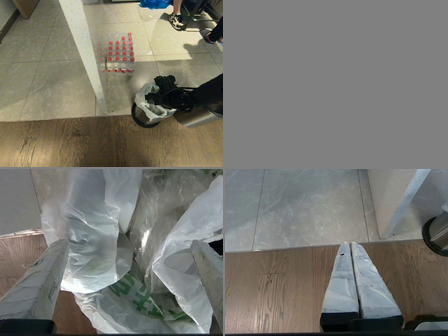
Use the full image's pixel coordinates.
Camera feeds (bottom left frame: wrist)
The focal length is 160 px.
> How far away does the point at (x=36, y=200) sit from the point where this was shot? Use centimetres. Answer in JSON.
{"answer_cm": 42.2}
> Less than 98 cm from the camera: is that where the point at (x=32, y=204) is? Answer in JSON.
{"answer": true}
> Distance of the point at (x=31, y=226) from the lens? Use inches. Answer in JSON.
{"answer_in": 15.9}
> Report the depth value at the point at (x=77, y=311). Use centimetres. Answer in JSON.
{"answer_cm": 53.3}
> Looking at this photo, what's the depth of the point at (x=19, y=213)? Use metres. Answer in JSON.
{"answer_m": 0.369}
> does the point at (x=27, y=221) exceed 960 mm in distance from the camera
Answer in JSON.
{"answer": false}
